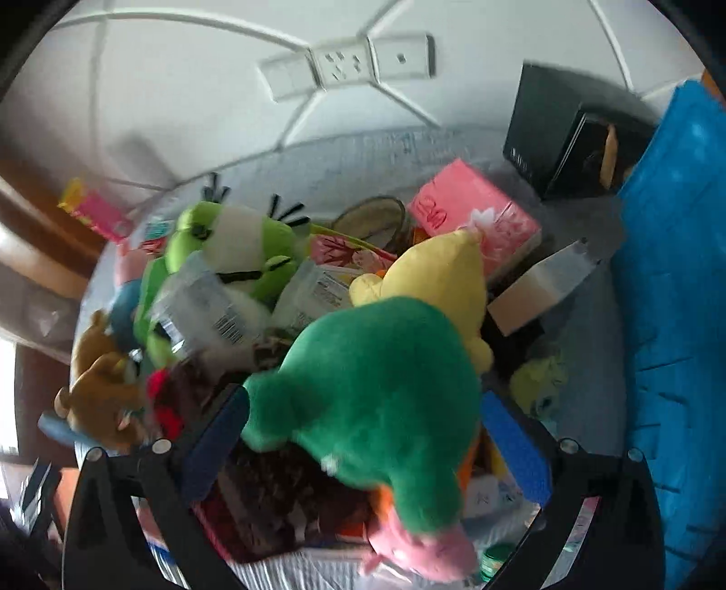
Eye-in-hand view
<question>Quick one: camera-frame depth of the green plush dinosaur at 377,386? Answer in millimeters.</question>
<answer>128</answer>
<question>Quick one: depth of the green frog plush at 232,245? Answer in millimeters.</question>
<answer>260</answer>
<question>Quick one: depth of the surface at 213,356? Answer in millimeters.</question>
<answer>202</answer>
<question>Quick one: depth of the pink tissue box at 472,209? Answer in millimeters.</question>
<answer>233</answer>
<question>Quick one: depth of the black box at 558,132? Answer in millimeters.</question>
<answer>220</answer>
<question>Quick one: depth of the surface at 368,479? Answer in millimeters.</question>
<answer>128</answer>
